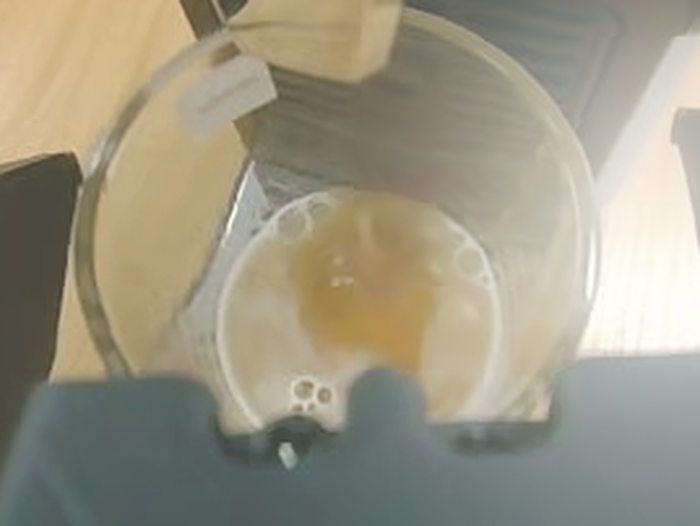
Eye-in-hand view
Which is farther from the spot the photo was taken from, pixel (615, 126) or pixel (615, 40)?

pixel (615, 126)

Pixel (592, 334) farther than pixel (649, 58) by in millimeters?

92

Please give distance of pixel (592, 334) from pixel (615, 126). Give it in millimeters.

87

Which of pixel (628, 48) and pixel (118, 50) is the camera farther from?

pixel (118, 50)

